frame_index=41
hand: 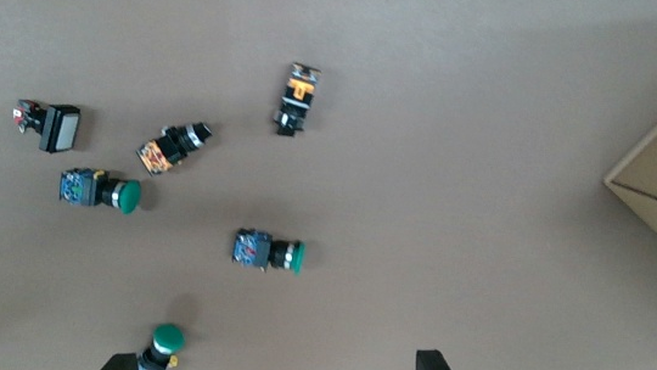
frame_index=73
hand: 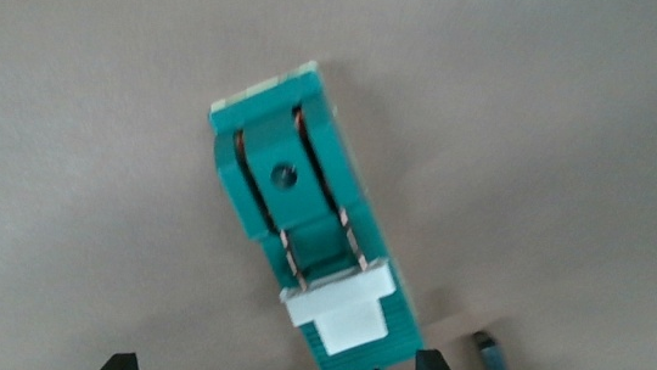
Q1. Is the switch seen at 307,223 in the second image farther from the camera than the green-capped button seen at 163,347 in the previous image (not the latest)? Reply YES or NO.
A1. NO

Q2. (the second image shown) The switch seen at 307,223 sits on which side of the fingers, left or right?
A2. right

